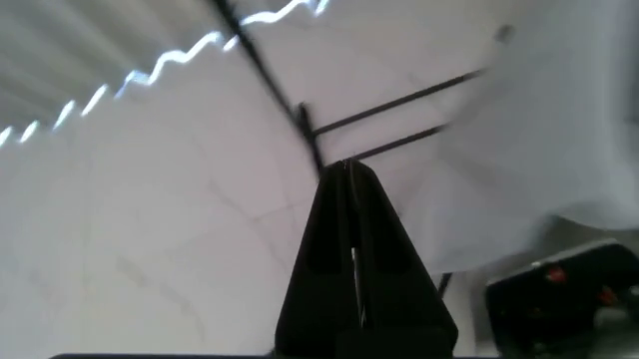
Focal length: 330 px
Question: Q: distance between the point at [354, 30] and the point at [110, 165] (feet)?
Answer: ~3.7 ft

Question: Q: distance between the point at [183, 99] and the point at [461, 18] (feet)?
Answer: ~3.7 ft

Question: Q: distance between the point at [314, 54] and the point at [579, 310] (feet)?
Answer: ~3.6 ft

